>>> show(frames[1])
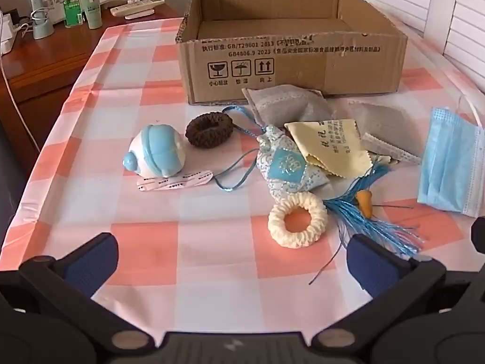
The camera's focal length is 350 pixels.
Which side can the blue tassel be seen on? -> right
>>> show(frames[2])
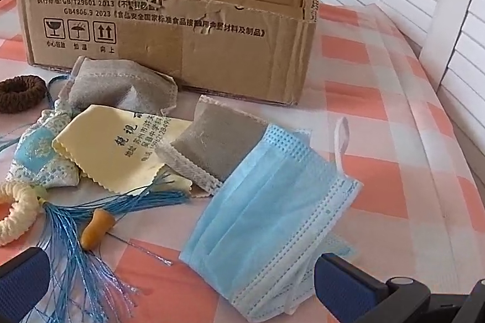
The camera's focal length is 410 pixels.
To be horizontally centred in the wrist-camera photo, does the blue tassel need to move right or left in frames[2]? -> right
